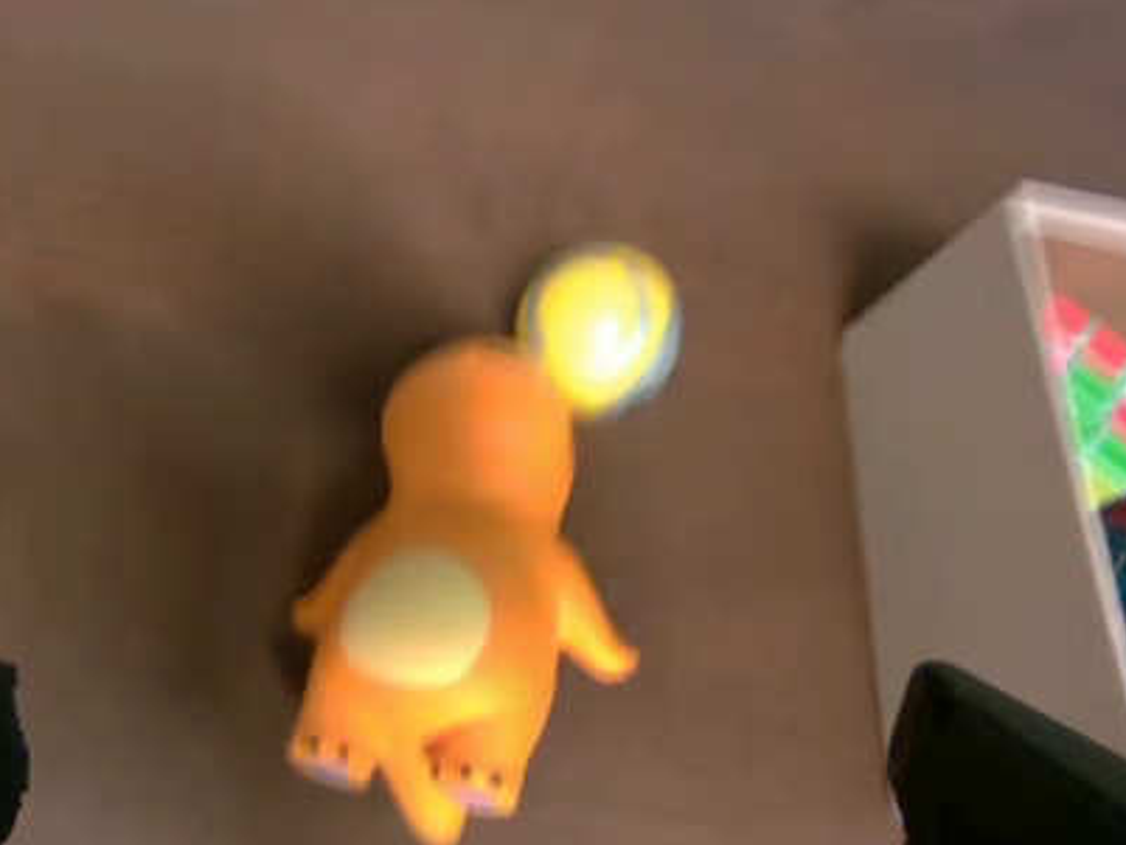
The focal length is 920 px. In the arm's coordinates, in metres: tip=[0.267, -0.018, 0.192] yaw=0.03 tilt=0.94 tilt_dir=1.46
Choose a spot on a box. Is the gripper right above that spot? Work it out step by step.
Box: pixel (984, 543)
Going straight down, the gripper lands at: (306, 805)
Offset right in the image ~ 0.199 m
Offset up in the image ~ 0.074 m
Image right, in the arm's axes = (cos(yaw), sin(yaw)) = (cos(0.03), sin(0.03)) = (1.000, 0.030)
Image up, in the arm's axes = (-sin(yaw), cos(yaw)) = (-0.030, 1.000)
Move = offset right * image right + offset up * image up = 0.199 * (1.000, 0.030) + 0.074 * (-0.030, 1.000) = (0.197, 0.080) m
Goal = tip + move = (0.267, -0.018) + (0.197, 0.080) = (0.464, 0.062) m
Length of the move = sqrt(0.197**2 + 0.080**2) = 0.213 m
Lined up (within 0.02 m)? 0.213 >= 0.02, so no
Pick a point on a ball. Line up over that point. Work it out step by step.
Ball: pixel (596, 307)
Going straight down, the gripper lands at: (306, 805)
Offset right in the image ~ 0.081 m
Offset up in the image ~ 0.151 m
Image right, in the arm's axes = (cos(yaw), sin(yaw)) = (cos(0.03), sin(0.03)) = (1.000, 0.030)
Image up, in the arm's axes = (-sin(yaw), cos(yaw)) = (-0.030, 1.000)
Move = offset right * image right + offset up * image up = 0.081 * (1.000, 0.030) + 0.151 * (-0.030, 1.000) = (0.076, 0.153) m
Goal = tip + move = (0.267, -0.018) + (0.076, 0.153) = (0.343, 0.135) m
Length of the move = sqrt(0.076**2 + 0.153**2) = 0.171 m
Lined up before the move (within 0.02 m)? 0.171 >= 0.02, so no
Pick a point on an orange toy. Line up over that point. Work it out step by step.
Orange toy: pixel (453, 599)
Going straight down, the gripper lands at: (306, 805)
Offset right in the image ~ 0.030 m
Offset up in the image ~ 0.048 m
Image right, in the arm's axes = (cos(yaw), sin(yaw)) = (cos(0.03), sin(0.03)) = (1.000, 0.030)
Image up, in the arm's axes = (-sin(yaw), cos(yaw)) = (-0.030, 1.000)
Move = offset right * image right + offset up * image up = 0.030 * (1.000, 0.030) + 0.048 * (-0.030, 1.000) = (0.029, 0.049) m
Goal = tip + move = (0.267, -0.018) + (0.029, 0.049) = (0.296, 0.031) m
Length of the move = sqrt(0.029**2 + 0.049**2) = 0.057 m
Lined up before the move (within 0.02 m)? 0.057 >= 0.02, so no
